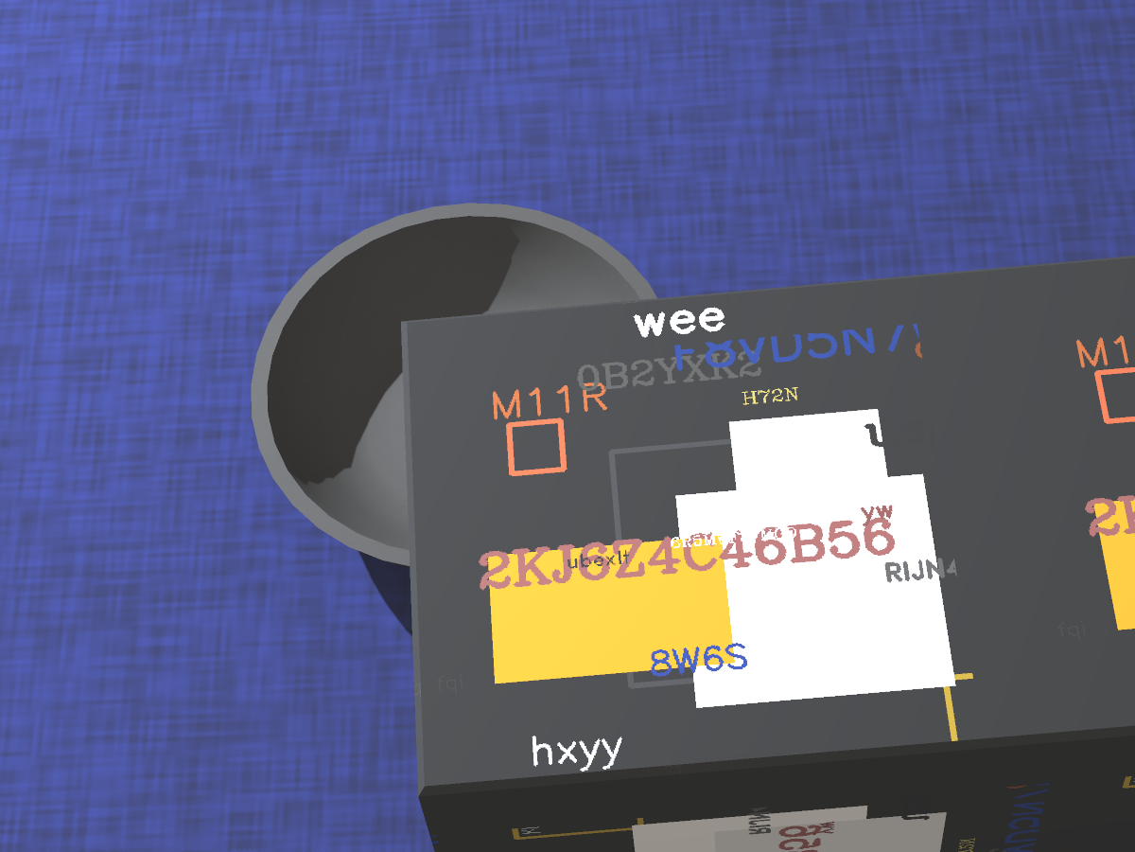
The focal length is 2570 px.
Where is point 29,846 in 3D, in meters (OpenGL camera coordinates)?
(-0.094, -0.074, -0.450)

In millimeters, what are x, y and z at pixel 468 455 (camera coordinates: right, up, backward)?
(-11, -3, -295)

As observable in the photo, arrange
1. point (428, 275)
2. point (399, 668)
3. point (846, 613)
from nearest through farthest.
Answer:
point (846, 613)
point (399, 668)
point (428, 275)

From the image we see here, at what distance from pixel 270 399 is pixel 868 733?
0.717ft

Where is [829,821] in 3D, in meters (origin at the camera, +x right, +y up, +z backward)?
(0.029, -0.044, -0.289)

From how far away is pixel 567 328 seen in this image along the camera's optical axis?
0.30 meters

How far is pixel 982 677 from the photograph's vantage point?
0.909 ft

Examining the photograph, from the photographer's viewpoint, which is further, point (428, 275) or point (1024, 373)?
point (428, 275)

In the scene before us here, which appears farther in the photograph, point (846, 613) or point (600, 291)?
point (600, 291)

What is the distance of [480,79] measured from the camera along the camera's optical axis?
0.53 m

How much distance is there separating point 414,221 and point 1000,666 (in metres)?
0.23

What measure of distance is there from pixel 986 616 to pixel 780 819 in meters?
0.03

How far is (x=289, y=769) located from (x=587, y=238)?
113 mm

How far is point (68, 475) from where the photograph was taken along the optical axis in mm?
488

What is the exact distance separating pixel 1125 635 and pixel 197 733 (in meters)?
0.22

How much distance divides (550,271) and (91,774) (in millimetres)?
127

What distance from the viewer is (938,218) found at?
0.51 m

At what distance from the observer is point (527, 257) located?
0.49 m

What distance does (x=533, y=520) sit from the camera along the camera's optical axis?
11.44 inches

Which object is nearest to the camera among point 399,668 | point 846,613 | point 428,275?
point 846,613

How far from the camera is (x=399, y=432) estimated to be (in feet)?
1.58

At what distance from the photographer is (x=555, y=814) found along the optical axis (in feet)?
0.93
